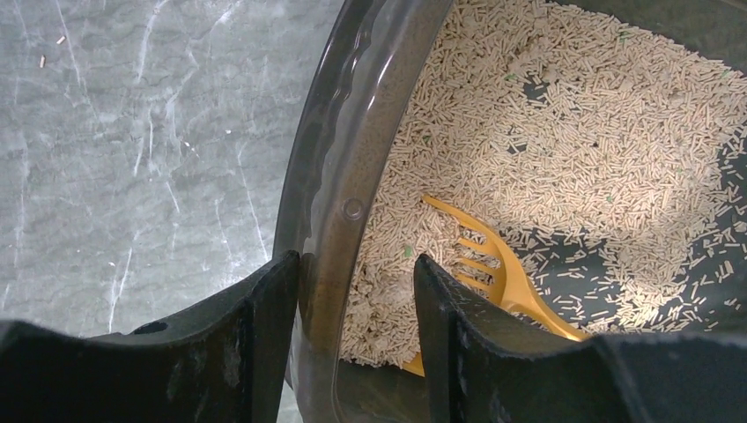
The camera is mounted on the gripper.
If we only count the gripper's forward direction, how far is the orange slotted scoop at <512, 293> from the fingertips in millimetres? -> 35 mm along the approach axis.
If we only count the gripper's forward direction, how far is the litter box at <385, 30> from the fingertips in millimetres? -> 40 mm along the approach axis.
Sideways move to line up with the litter box at <385, 30>, please. (Unit: millimetres) -> 10 mm to the right.
Left or right of the claw is the orange slotted scoop at <512, 293>? -> I'm going with right.
